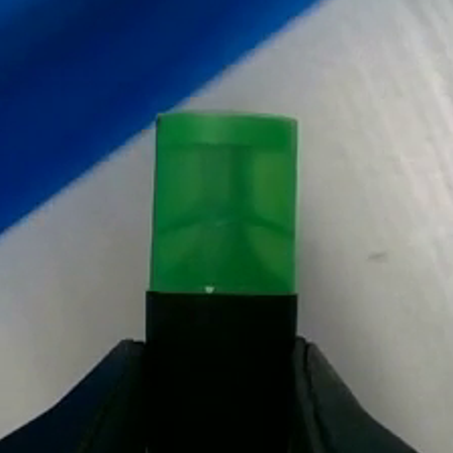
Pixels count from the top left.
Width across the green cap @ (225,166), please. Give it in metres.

0.026 metres

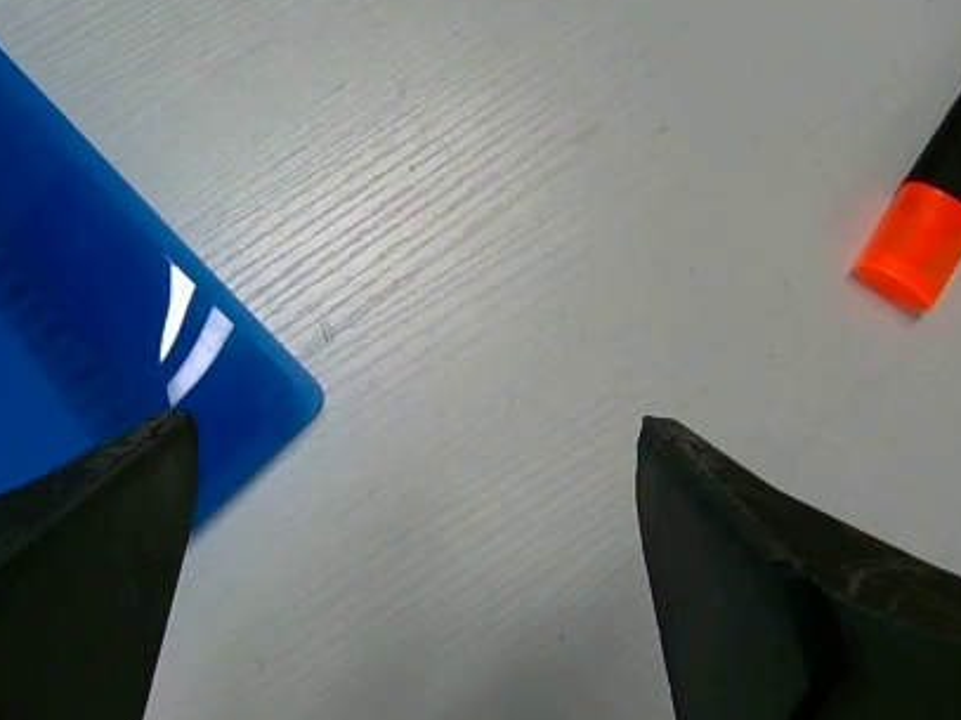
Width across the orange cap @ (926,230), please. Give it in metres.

0.025 metres

